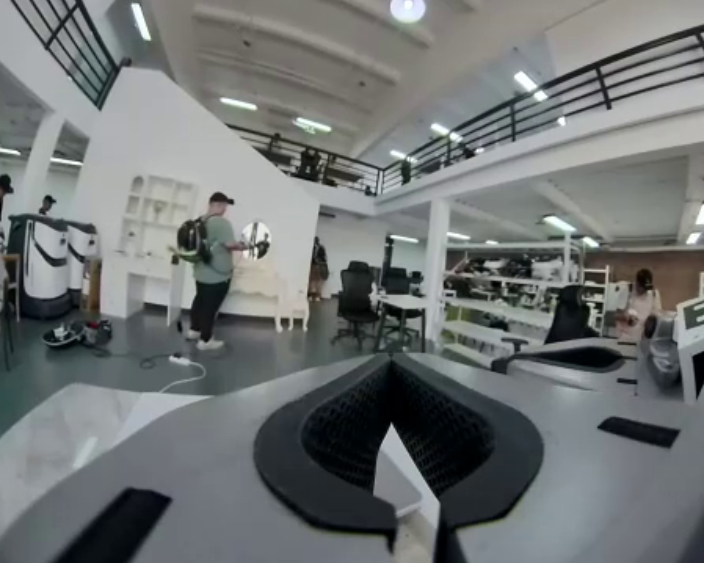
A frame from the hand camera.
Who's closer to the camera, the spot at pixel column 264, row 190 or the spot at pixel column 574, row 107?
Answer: spot at pixel column 574, row 107
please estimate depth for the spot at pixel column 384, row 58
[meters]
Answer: 4.09
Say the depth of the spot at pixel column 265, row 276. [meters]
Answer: 3.31
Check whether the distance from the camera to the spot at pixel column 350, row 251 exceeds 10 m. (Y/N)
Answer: N
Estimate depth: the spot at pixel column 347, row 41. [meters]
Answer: 3.71
